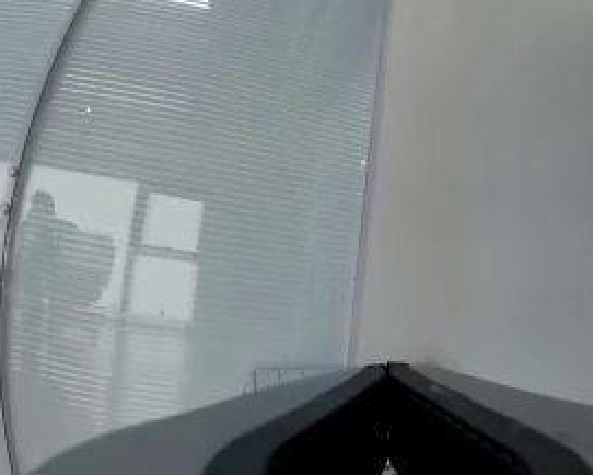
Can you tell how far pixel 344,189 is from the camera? 103.6 centimetres
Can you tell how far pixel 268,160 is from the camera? 99.7 centimetres
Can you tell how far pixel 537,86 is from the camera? 69.5 centimetres
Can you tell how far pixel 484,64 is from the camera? 91.7 centimetres
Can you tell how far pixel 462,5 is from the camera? 104.6 centimetres
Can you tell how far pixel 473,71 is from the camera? 97.3 centimetres
